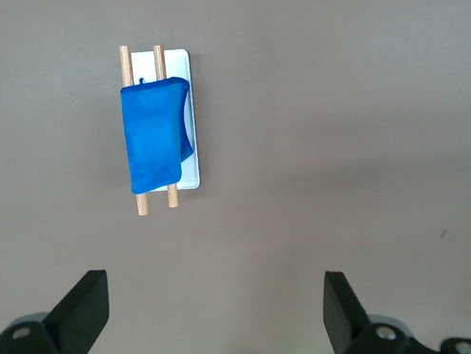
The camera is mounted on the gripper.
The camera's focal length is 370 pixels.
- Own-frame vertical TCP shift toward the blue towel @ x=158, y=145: up
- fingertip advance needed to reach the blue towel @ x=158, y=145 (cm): 36.9
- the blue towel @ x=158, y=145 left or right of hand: left
